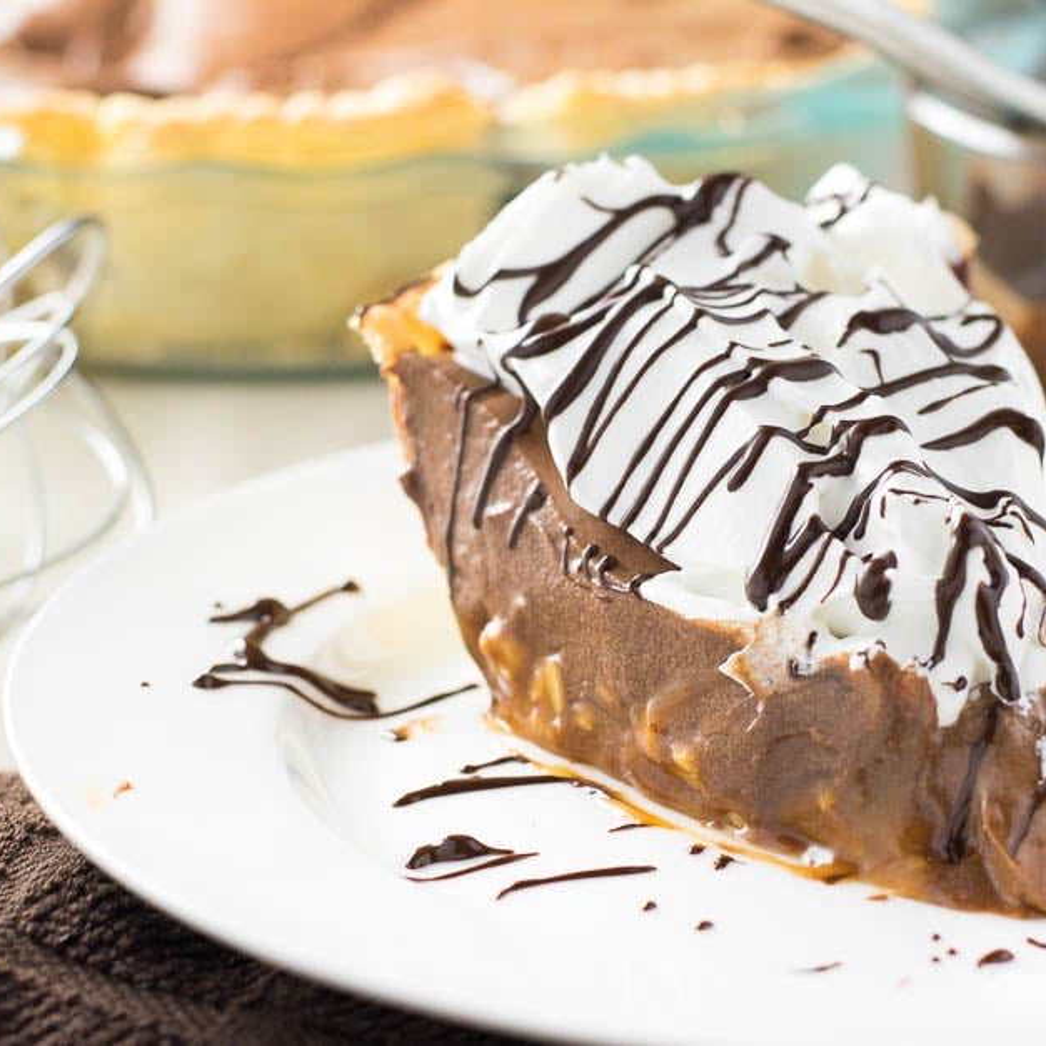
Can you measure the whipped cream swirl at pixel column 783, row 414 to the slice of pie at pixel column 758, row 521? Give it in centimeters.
1.5 cm
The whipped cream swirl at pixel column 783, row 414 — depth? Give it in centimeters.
31.4 cm
